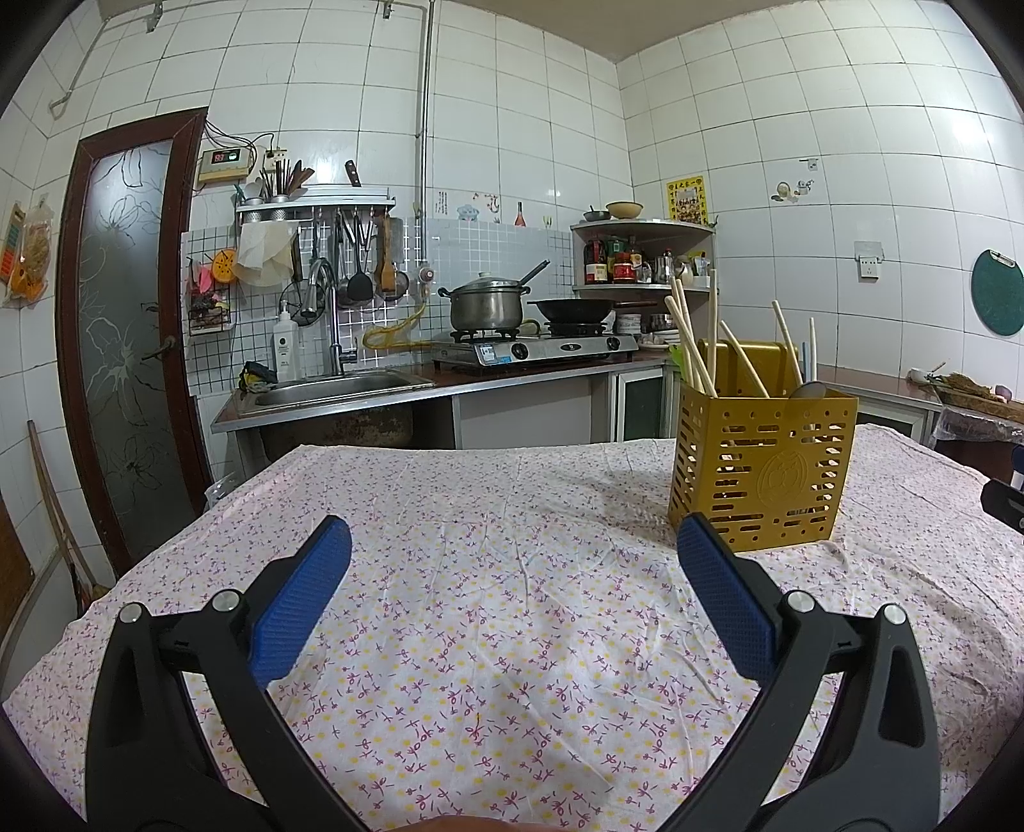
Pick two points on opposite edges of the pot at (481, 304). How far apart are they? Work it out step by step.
Physical span ≈ 16.7 cm
Edges: (494, 279), (504, 329)
Span in the image = √((504 − 494)² + (329 − 279)²) = 51 px
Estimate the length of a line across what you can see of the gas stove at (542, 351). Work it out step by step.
Physical span ≈ 77.0 cm
Edges: (431, 355), (637, 348)
Span in the image = √((637 − 431)² + (355 − 348)²) = 206 px
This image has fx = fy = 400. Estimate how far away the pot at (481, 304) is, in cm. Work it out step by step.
Depth = focal length × physical span ÷ span in the image = 400 × 16.7 ÷ 51 = 131.0 cm
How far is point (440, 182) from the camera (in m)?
1.432
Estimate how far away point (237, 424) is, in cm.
72.2
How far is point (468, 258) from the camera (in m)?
1.571
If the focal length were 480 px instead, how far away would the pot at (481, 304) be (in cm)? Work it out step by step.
Depth = focal length × physical span ÷ span in the image = 480 × 16.7 ÷ 51 = 157.2 cm
